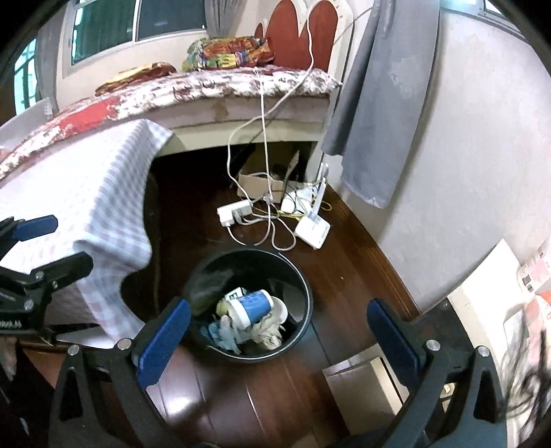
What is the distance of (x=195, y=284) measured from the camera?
0.385m

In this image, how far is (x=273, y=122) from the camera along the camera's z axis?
714 mm

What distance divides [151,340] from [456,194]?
61.4 cm

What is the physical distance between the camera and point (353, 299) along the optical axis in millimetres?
657

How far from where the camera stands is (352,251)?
0.792m

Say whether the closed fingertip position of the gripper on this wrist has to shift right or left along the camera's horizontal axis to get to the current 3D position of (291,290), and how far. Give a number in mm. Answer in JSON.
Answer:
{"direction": "right", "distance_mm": 30}

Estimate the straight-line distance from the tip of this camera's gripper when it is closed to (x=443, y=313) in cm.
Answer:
20.6

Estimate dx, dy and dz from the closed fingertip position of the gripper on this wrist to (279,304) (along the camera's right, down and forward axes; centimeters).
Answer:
(0.3, 12.6, 36.9)

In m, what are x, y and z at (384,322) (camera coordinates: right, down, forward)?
(0.050, 0.040, 0.085)

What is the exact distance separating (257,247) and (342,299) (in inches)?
14.79

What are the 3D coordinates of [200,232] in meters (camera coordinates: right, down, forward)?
(-0.291, -0.019, 0.764)

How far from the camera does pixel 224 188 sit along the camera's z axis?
95.3 centimetres

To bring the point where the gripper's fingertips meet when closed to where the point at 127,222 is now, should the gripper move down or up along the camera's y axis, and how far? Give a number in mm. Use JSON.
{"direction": "up", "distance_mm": 63}

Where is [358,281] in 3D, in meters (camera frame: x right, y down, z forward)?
(0.289, 0.156, 0.708)

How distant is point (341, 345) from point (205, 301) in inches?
16.09

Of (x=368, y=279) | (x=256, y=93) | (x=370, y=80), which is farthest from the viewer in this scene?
(x=368, y=279)

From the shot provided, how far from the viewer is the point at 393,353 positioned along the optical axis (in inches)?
2.89

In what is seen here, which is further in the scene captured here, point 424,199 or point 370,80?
point 424,199

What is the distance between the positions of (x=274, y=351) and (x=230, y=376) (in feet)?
0.881

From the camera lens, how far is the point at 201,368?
1.516 ft

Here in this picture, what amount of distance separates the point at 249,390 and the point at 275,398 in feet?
0.237

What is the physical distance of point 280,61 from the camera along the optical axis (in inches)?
37.44

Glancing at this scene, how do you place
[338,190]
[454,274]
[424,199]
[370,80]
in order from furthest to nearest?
[338,190]
[424,199]
[454,274]
[370,80]

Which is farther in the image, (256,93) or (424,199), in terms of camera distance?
(256,93)

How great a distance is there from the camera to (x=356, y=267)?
74.5 cm

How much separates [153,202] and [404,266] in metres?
0.912

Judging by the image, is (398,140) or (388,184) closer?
(398,140)
